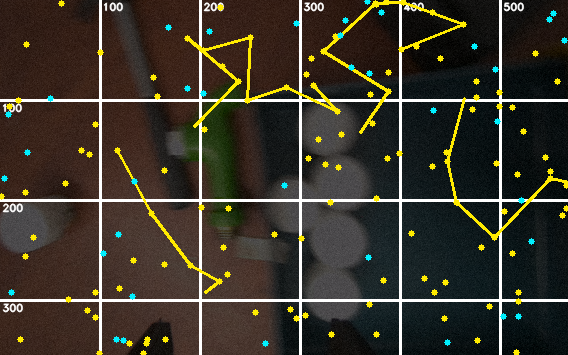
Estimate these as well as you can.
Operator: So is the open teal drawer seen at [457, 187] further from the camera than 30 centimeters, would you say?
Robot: No
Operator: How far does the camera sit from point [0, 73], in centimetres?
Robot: 20.8 centimeters
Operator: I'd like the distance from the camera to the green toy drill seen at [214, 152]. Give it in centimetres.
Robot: 20.0 centimeters
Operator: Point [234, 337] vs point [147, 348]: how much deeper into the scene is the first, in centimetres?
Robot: 16.1 centimeters
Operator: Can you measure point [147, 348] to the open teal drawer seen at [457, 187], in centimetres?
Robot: 22.7 centimeters
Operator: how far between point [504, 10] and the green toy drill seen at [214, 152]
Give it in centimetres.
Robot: 17.8 centimeters
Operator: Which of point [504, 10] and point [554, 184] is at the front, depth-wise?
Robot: Point [504, 10]
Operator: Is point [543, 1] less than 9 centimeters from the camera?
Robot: No
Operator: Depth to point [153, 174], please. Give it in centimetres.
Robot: 22.1 centimeters
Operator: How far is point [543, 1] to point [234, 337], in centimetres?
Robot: 27.8 centimeters
